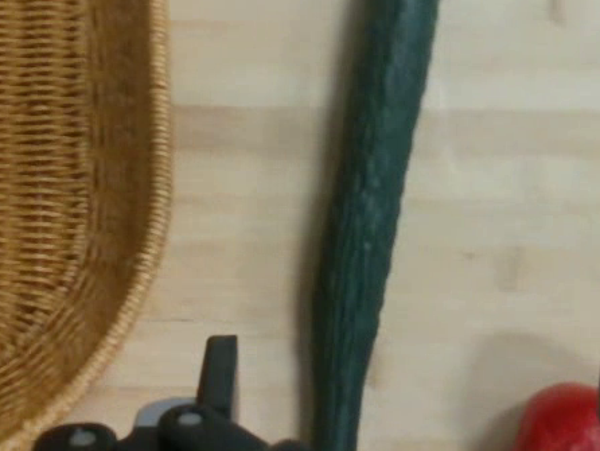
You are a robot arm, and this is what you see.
| depth at the basket at (151, 160) | 341 mm |
| depth at the cucumber at (380, 160) | 392 mm |
| depth at the red bell pepper at (561, 436) | 363 mm |
| depth at the spot at pixel (322, 388) | 389 mm |
| depth at the spot at pixel (386, 364) | 401 mm |
| depth at the spot at pixel (12, 241) | 397 mm |
| d(the spot at pixel (12, 241), the red bell pepper at (561, 436)) | 270 mm |
